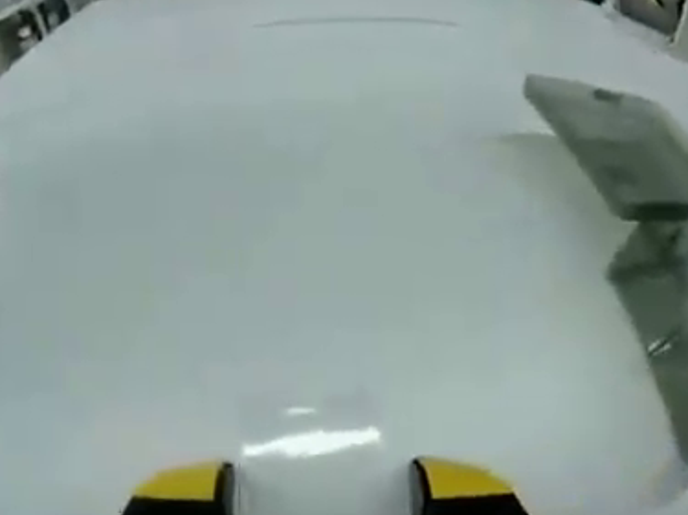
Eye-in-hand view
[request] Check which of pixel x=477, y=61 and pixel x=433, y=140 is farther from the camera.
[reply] pixel x=477, y=61
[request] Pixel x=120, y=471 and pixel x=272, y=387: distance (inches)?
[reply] about 2.7 inches
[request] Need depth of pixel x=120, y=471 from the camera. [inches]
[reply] about 4.4 inches
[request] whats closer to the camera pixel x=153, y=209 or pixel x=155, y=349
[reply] pixel x=155, y=349
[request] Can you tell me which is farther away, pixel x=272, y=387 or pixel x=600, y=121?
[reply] pixel x=600, y=121
